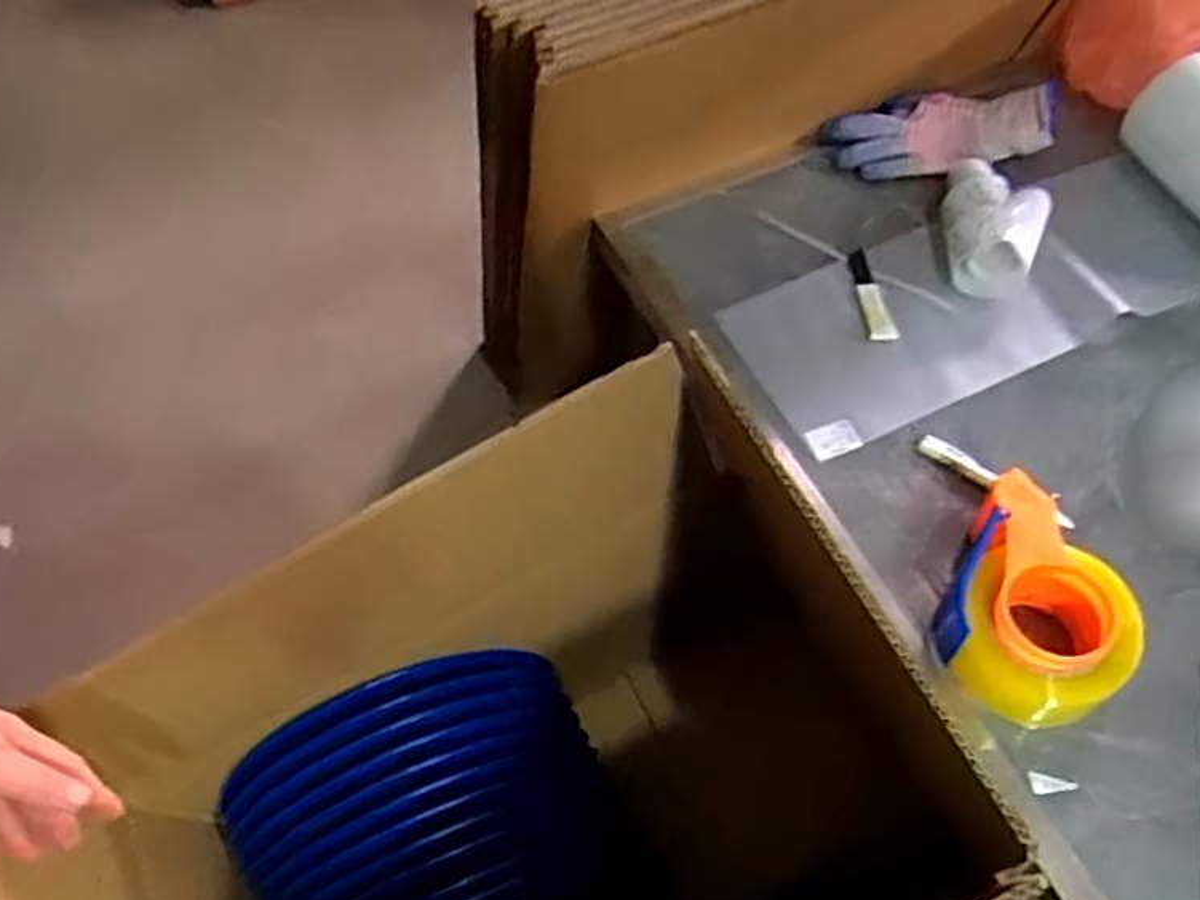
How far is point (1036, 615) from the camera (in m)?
0.69
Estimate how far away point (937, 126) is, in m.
0.94
